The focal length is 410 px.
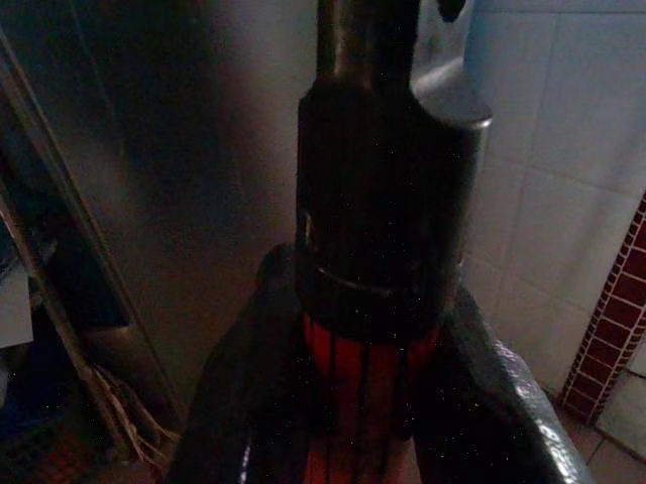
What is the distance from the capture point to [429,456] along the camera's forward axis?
6.6 cm

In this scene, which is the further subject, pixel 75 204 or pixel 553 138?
pixel 553 138

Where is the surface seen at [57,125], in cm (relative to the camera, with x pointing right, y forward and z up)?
(-21.8, 32.9, 9.3)

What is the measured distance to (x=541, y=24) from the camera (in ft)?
1.888

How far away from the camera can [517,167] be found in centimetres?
69.4

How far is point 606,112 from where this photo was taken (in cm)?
55.6

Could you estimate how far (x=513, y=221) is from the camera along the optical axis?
74.3 cm

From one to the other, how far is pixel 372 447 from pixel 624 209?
66.6 cm

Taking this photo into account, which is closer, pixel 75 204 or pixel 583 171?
pixel 75 204

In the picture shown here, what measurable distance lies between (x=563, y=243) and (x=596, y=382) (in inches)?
10.86

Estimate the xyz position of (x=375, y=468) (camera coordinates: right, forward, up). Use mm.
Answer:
(9, 74, -41)

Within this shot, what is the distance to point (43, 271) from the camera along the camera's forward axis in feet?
1.970

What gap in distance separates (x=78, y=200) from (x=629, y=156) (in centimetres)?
66.1

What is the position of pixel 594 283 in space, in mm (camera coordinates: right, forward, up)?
(434, 670, -69)

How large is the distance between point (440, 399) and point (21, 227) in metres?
0.661

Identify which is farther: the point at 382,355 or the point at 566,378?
the point at 566,378

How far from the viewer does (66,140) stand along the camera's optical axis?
338 mm

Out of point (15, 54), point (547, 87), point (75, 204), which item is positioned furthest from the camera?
point (547, 87)

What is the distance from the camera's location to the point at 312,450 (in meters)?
0.074

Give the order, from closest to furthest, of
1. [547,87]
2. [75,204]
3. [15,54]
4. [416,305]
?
[416,305], [15,54], [75,204], [547,87]

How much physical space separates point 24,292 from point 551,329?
872 millimetres

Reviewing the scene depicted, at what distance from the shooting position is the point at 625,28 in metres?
0.504
